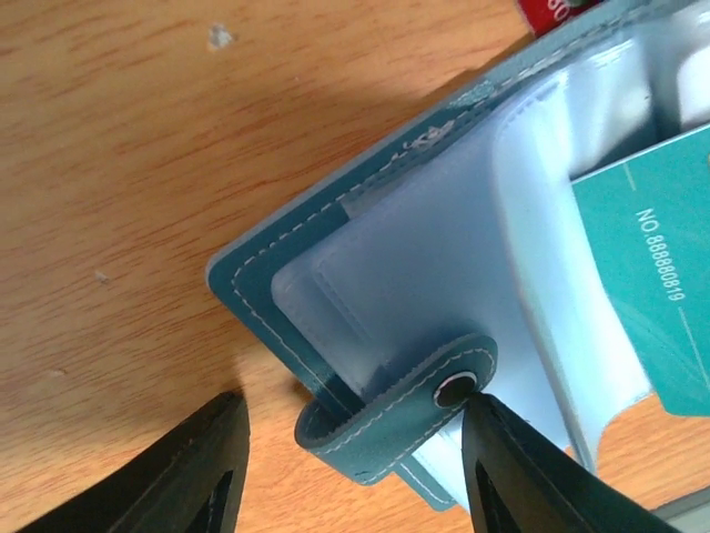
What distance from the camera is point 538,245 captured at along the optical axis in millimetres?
81

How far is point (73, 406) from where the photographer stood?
0.086 meters

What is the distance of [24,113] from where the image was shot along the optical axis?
0.197 feet

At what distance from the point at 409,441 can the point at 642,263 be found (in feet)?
0.194

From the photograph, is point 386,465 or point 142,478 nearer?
point 142,478

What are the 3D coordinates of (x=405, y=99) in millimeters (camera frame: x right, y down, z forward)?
(9, -27, 71)

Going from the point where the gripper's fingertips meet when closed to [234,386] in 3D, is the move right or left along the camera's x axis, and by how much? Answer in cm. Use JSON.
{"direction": "left", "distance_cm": 2.6}

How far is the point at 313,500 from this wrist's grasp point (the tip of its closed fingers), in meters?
0.041

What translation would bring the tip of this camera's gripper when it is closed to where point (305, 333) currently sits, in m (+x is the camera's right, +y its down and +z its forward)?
(-0.009, -0.021, -0.013)

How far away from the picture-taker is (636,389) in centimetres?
11.2

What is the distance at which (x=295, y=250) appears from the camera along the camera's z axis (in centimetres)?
7.6

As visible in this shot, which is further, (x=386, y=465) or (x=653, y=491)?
(x=653, y=491)

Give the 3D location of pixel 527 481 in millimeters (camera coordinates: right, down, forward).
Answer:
(27, 33, 65)

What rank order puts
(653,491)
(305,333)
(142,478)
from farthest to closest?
1. (653,491)
2. (305,333)
3. (142,478)

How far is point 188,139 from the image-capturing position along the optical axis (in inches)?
2.62

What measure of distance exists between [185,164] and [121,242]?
0.058ft

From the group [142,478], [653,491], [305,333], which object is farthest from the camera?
[653,491]

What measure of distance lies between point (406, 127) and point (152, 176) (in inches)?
1.64

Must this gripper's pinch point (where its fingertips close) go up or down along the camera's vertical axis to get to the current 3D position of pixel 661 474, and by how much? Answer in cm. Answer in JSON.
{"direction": "down", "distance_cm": 4.3}

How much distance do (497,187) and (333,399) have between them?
5.5cm

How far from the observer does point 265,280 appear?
0.256 ft

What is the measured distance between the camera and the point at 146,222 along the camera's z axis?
0.234 feet

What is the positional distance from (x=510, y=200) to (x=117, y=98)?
6.4 centimetres

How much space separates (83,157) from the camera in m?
0.065

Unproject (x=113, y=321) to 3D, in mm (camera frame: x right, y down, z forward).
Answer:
(-44, 11, 79)

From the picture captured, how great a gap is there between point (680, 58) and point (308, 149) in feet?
0.198
